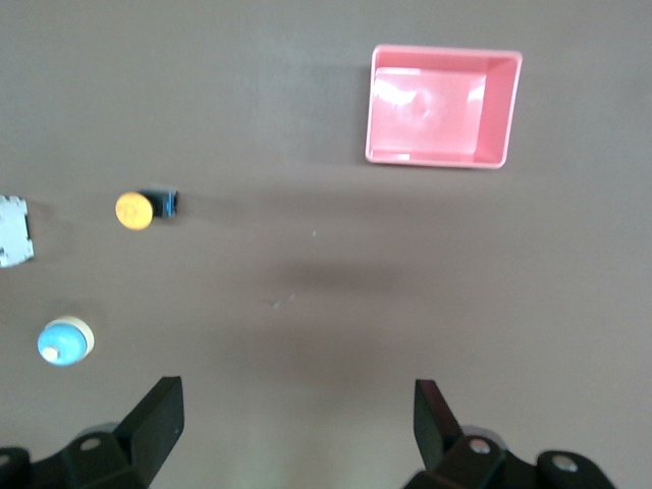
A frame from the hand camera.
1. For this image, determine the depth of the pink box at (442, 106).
Seen from the camera, the pink box at (442, 106) lies at a depth of 45.5 cm.
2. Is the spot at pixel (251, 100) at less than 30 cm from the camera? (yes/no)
no
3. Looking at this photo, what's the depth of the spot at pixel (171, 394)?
From where the picture was taken, the spot at pixel (171, 394) is about 13.7 cm away.
